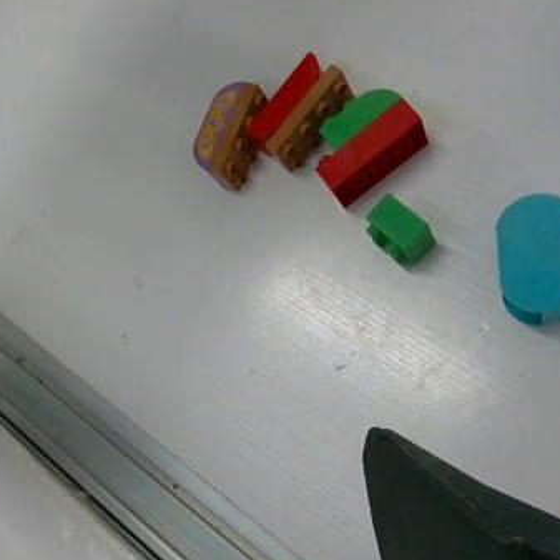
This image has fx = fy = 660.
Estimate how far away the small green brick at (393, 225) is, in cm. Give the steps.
Real span ≈ 3.9 cm
Opposite edges: (374, 206), (422, 255)
Span in the image = √((422 - 374)² + (255 - 206)²) = 69 px
Depth = focal length × real span / span in the image = 660 × 3.9 / 69 = 37.3 cm
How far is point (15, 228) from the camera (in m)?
0.544
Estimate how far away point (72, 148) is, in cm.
53.0
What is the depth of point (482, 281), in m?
0.369
